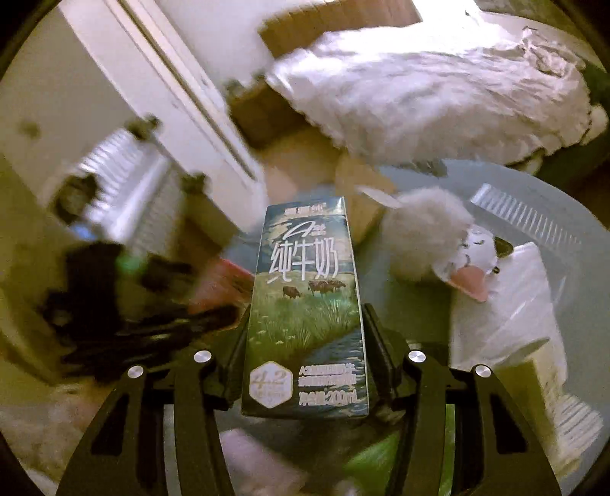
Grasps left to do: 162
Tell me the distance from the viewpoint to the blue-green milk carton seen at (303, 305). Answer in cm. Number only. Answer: 10.7
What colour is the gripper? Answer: The gripper is black.
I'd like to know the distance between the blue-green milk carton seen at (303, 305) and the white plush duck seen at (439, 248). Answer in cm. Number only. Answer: 9.0
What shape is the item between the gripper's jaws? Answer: It is a rectangular box.
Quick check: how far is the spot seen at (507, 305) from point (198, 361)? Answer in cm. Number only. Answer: 16.9
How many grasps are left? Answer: 162 grasps
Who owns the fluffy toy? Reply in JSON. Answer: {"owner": null, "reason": "can't tell from the photo"}
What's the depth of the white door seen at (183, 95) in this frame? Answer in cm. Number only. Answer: 90.3
